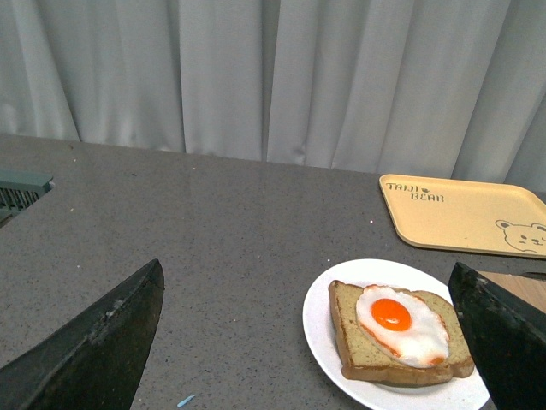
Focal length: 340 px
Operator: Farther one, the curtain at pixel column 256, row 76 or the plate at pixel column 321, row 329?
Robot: The curtain.
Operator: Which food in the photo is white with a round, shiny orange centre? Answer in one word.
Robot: Egg
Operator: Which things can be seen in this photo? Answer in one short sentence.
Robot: There is a white plate with bread and a fried egg, a yellow tray with a bear drawing, a grey-green object at the left edge, a dark tabletop, a pale curtain and two black gripper fingers.
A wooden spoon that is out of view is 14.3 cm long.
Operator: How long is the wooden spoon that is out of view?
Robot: 14.3 cm long
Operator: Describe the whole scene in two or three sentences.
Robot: A dark grey tabletop stands in front of a pale, plain curtain, with a white plate holding a slice of bread and a fried egg at the lower right. A yellow tray with a bear drawing lies behind the plate, and part of a grey-green object shows at the left edge. Two black gripper fingers reach in from the lower sides.
